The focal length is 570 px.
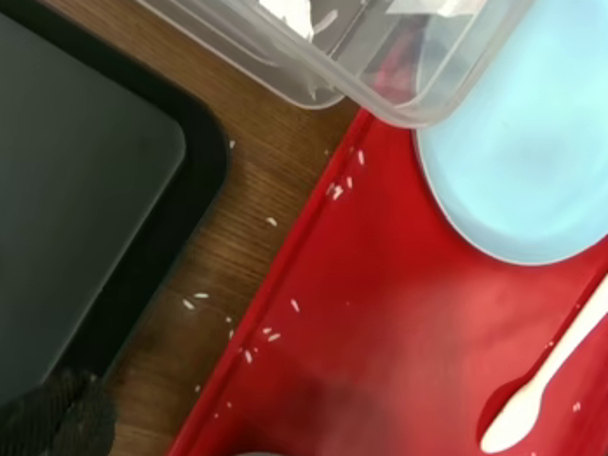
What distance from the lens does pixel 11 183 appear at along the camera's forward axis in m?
0.23

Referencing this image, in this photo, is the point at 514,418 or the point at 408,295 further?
the point at 514,418

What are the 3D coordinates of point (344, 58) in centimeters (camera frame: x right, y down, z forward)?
(1.9, -7.8, 25.7)

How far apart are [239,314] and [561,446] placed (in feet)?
0.86

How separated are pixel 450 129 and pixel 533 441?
230mm

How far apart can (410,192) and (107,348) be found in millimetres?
160

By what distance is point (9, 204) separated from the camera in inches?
9.23

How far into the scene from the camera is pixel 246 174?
26.4 centimetres

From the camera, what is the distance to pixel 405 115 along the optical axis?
16.8 cm

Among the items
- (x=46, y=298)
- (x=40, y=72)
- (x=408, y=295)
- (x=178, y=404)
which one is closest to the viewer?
(x=40, y=72)

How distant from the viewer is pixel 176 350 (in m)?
0.27

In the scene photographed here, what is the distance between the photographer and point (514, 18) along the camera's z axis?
171 mm

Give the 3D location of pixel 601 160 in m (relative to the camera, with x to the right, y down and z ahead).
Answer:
(0.185, -0.041, 0.328)

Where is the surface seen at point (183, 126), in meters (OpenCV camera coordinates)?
(-0.050, -0.044, 0.247)

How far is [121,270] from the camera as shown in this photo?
0.25 meters

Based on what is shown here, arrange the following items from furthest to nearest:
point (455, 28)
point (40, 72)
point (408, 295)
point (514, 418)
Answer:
point (514, 418), point (408, 295), point (40, 72), point (455, 28)

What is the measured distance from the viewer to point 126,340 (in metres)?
0.26

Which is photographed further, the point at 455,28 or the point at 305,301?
the point at 305,301

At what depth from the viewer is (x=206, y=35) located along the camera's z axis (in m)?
0.24

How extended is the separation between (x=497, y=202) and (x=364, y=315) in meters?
0.10

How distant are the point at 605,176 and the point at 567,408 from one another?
0.17 m

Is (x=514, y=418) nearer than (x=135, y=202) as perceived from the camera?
No

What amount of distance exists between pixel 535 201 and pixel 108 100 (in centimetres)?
23.3
